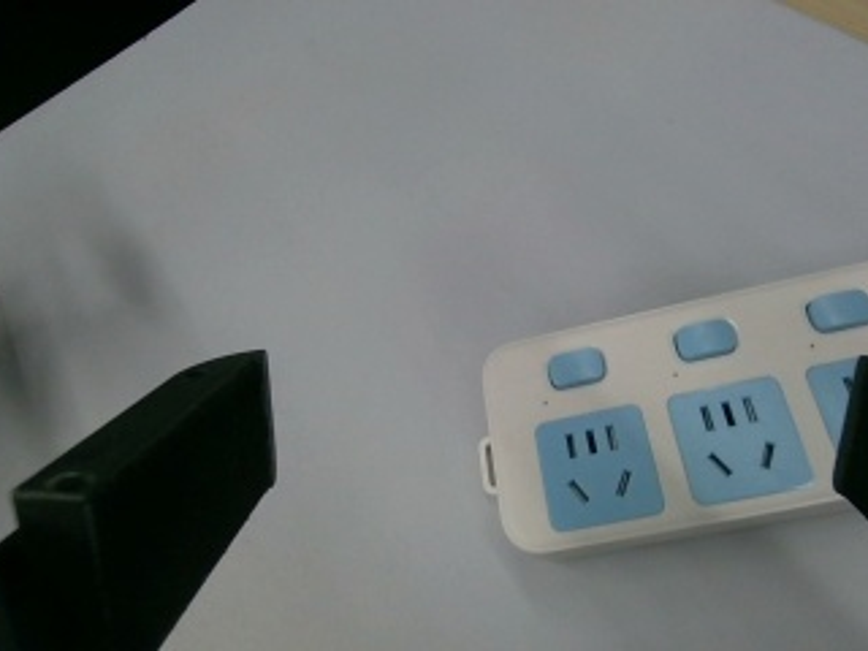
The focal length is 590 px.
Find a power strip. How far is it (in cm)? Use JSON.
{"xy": [668, 410], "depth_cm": 18.2}
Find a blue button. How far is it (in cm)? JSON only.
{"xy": [842, 310], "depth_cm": 18.2}
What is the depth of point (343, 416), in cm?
24.2
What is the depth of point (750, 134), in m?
0.252
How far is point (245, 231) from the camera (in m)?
0.301
